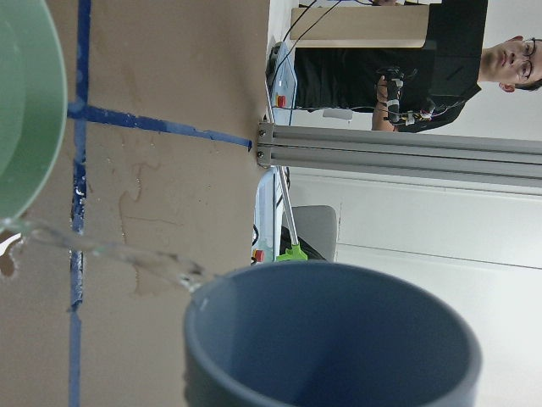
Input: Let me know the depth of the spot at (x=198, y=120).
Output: Roughly 40.9 cm.
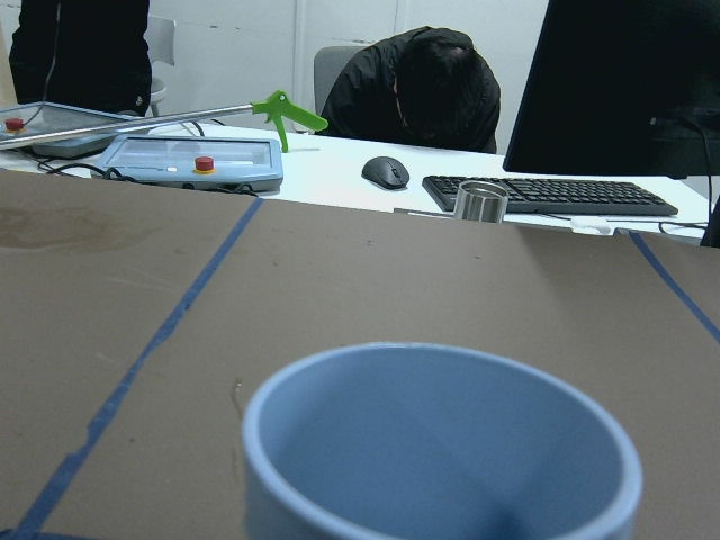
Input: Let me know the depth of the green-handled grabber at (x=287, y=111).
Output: Roughly 104.7 cm.
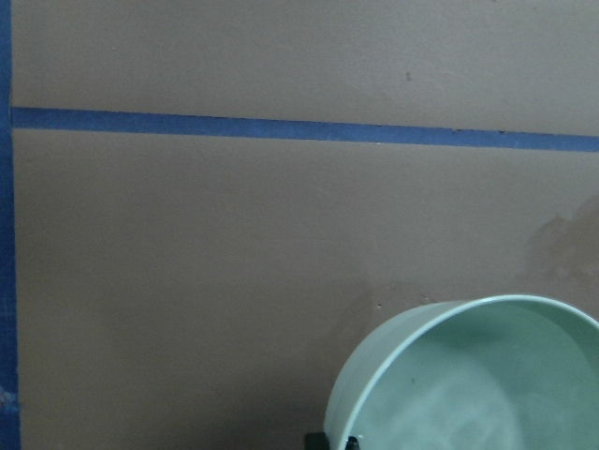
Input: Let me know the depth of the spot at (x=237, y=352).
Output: Roughly 23.2 cm.
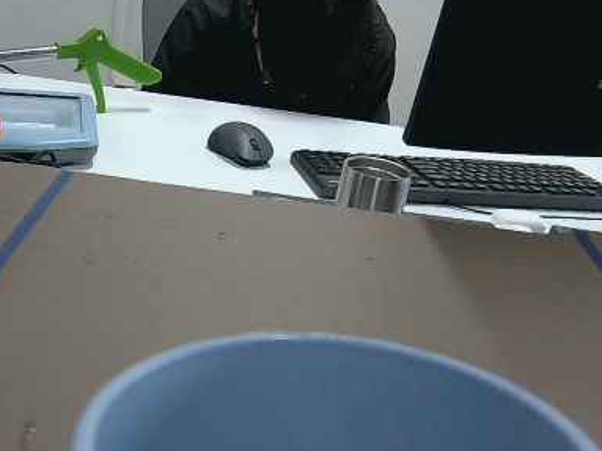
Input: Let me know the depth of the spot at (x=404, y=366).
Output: Roughly 18.5 cm.
